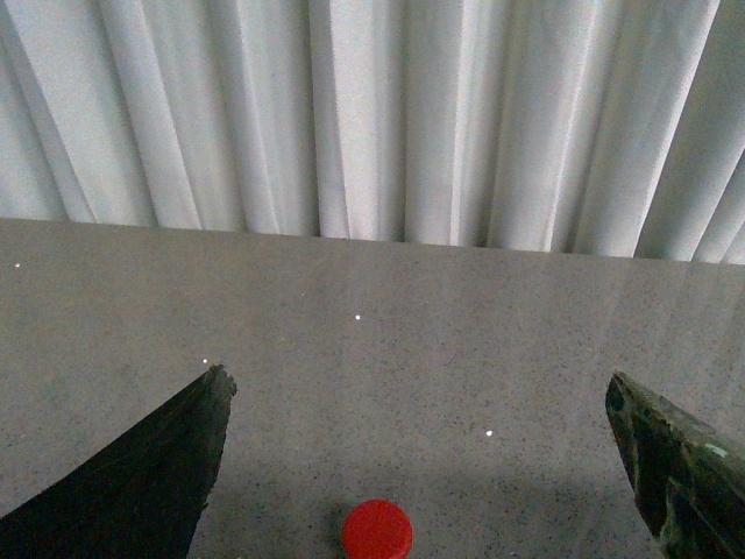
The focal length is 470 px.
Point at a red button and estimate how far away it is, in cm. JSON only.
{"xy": [376, 531], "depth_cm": 24.5}
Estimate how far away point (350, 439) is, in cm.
38.7
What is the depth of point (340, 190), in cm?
66.6
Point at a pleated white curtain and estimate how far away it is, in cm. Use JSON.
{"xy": [385, 117], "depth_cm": 63.0}
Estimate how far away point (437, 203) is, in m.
0.665
